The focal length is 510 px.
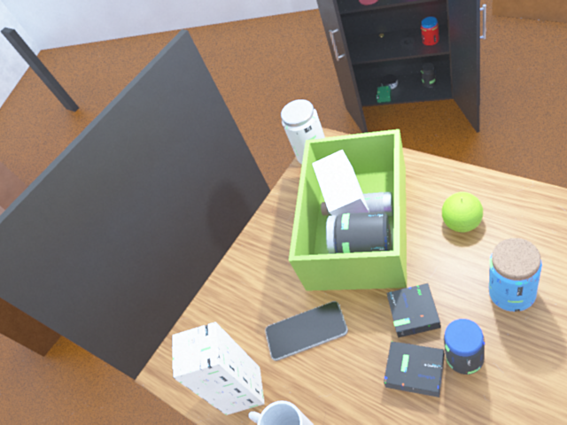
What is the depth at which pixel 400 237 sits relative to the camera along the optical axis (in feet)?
2.95

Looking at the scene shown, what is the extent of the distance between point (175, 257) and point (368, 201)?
689 mm

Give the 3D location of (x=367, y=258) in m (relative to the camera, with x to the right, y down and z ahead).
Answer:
(0.147, 0.080, 0.889)

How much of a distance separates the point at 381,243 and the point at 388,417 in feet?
0.95

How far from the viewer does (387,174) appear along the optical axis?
112.8cm

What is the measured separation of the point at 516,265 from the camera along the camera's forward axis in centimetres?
78.8

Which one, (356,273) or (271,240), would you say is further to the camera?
(271,240)

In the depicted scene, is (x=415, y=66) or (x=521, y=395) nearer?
(x=521, y=395)

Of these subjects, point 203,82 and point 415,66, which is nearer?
point 203,82

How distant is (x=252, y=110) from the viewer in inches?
112.59

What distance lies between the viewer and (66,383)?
7.125 feet

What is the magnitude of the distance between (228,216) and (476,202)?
882mm

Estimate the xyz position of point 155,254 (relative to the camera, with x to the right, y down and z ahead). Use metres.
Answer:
(-0.354, 0.117, 1.434)

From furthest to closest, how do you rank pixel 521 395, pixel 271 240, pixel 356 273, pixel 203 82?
pixel 203 82
pixel 271 240
pixel 356 273
pixel 521 395

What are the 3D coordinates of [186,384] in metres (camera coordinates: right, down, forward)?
(-0.149, 0.265, 0.793)

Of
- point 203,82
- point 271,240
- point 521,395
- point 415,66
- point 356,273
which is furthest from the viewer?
point 415,66

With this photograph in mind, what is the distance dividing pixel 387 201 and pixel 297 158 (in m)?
0.28

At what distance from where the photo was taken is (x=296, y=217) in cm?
98.5

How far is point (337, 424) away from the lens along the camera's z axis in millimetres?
854

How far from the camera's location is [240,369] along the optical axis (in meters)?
0.84

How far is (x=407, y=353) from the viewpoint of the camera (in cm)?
85.8

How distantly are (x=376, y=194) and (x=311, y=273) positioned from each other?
0.22m

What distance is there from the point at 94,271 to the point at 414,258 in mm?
780
